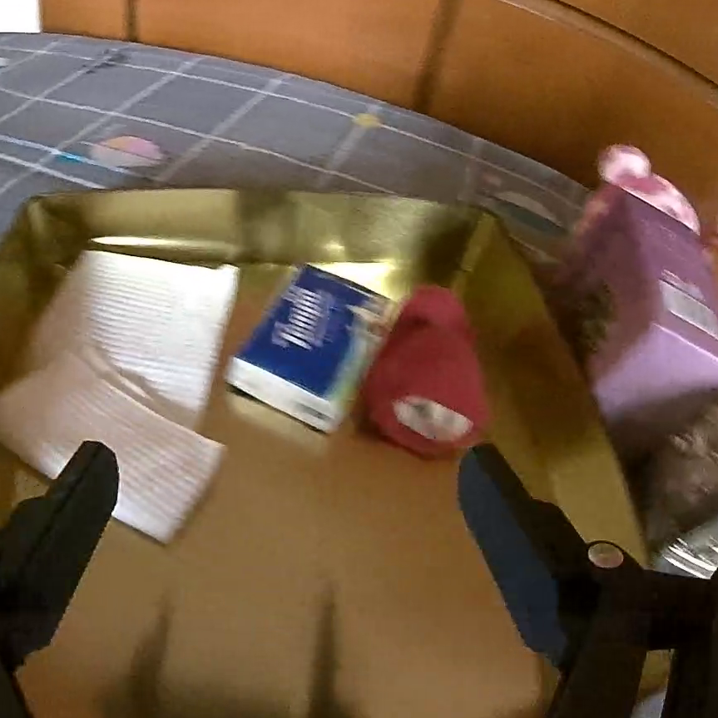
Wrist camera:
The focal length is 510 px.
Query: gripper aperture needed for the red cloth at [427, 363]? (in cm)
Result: About 5.6 centimetres across.
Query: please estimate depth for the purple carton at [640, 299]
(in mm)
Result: Looks like 186 millimetres.
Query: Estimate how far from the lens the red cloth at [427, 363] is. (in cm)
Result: 23.0 centimetres from the camera.
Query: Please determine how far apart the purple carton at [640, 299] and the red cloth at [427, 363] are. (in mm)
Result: 105 millimetres or so.
